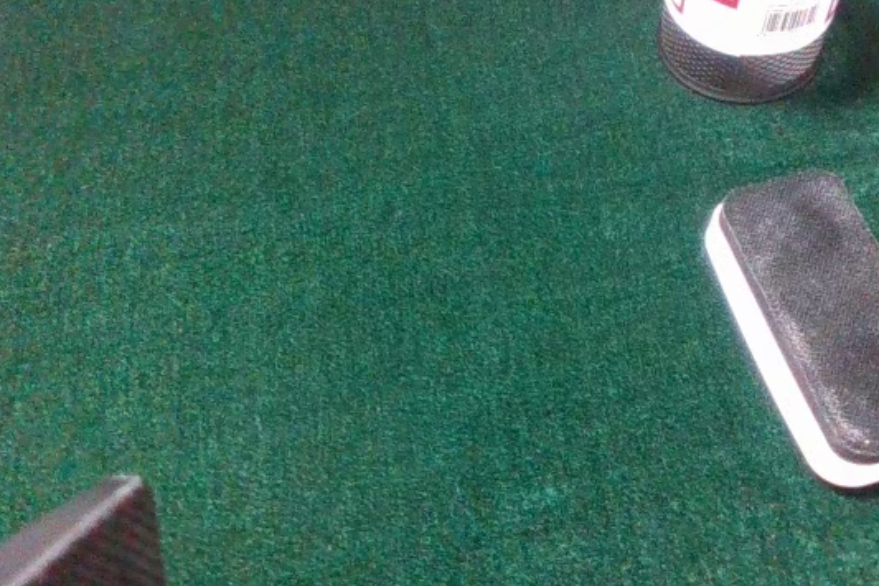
### depth from camera for the eraser at pixel column 838, row 326
0.380 metres

### To grab the eraser at pixel column 838, row 326, do I steer left or right?
right

